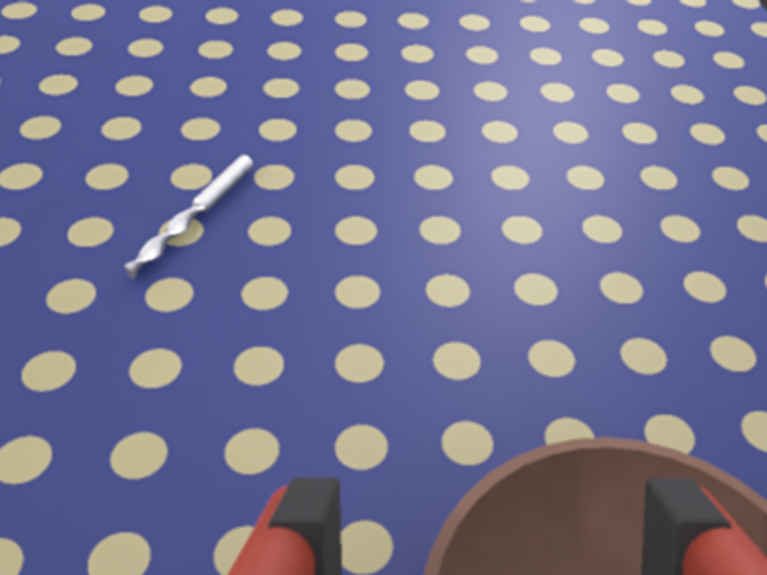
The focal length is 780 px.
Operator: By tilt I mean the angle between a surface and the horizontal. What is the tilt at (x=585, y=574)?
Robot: 0°
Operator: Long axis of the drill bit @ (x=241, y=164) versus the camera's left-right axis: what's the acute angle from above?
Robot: 63°
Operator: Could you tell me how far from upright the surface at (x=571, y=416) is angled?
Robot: 90°
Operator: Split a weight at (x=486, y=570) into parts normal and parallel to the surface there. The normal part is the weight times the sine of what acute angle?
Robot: 45°
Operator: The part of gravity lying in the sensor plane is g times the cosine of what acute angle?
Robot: 46°
